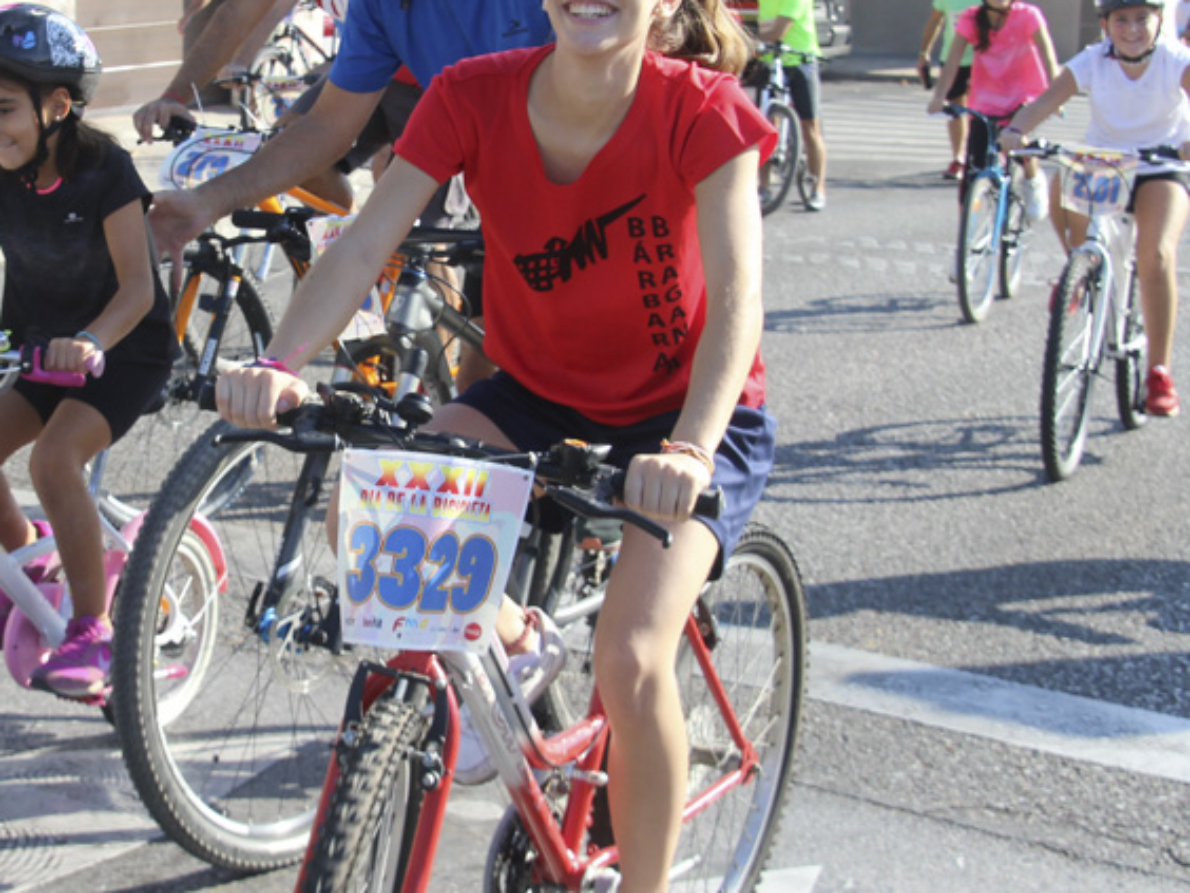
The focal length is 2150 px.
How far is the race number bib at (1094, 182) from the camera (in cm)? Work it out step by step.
Opposite edges: (1059, 182), (1133, 182)
Real size ≈ 27.3 cm
Apparent size = 1133 - 1059 = 74 px
Depth = focal length * real size / apparent size = 2150 * 27.3 / 74 = 793.2 cm
